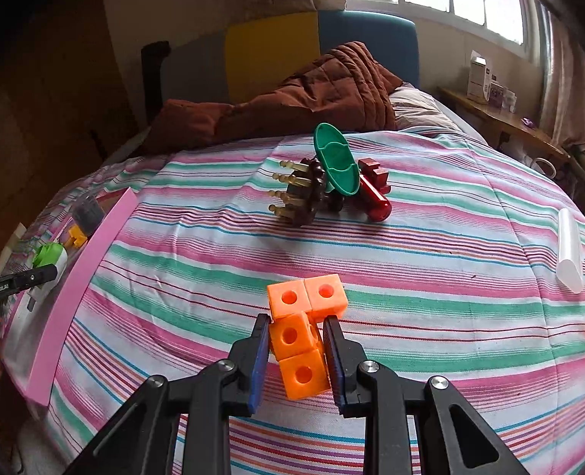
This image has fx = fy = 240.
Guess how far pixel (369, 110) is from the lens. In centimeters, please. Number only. 36.0
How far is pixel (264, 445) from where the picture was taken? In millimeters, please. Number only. 91
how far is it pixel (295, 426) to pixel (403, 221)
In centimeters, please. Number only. 19.4
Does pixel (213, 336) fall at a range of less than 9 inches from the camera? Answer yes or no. Yes
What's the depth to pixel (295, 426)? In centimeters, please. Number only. 9.9
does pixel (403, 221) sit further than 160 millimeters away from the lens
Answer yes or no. Yes
